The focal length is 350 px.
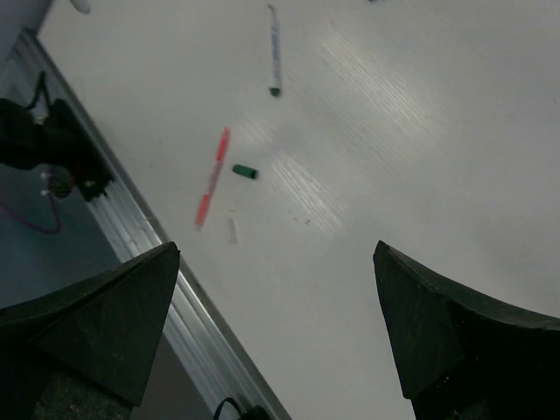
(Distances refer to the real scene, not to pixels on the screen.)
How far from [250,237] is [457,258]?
9.33 inches

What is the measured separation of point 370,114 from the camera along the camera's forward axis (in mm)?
367

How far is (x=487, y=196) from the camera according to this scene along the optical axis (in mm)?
318

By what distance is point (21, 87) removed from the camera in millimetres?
675

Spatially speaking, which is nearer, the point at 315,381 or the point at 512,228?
the point at 512,228

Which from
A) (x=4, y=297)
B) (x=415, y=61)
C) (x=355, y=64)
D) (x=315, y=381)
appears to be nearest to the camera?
(x=415, y=61)

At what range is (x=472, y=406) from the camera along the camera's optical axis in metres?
0.073

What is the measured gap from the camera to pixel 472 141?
0.323m

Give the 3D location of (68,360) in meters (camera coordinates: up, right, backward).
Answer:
(-0.034, -0.049, -0.076)

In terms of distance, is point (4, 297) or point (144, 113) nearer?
point (144, 113)

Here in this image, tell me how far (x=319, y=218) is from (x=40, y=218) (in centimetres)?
57.4

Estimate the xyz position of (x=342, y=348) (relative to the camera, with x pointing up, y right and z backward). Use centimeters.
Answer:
(-15.8, 6.3, -38.5)

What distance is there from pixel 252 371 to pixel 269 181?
0.805 ft

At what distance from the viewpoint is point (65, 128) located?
1.938 feet

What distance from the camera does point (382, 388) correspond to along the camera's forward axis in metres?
0.365

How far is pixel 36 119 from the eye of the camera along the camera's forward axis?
64.8 cm

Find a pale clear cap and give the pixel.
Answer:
(232, 230)

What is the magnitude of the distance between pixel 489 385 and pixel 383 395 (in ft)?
1.145
